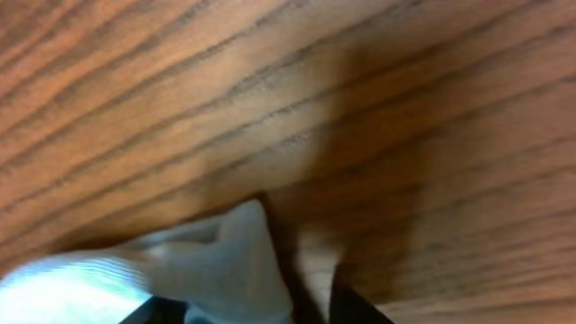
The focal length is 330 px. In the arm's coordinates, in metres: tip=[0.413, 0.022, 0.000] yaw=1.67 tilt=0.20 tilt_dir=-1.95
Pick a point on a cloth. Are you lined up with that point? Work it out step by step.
Cloth: pixel (31, 319)
Spot straight below the gripper: (255, 303)
Gap right in the image ≈ -0.074 m
Gap up in the image ≈ -0.015 m
Image right, in the arm's axes = (cos(yaw), sin(yaw)) = (cos(1.67), sin(1.67)) = (-0.099, 0.995)
Image up, in the arm's axes = (-sin(yaw), cos(yaw)) = (-0.995, -0.099)
Move = gap right × image right + gap up × image up = -0.074 × (-0.099, 0.995) + (-0.015) × (-0.995, -0.099) = (0.022, -0.072) m
Target = tip + move = (0.413, 0.022) + (0.022, -0.072) = (0.435, -0.050) m
Length of the move = √(0.022² + (-0.072)²) = 0.075 m
Lined up (within 0.02 m)? 0.075 ≥ 0.02, so no
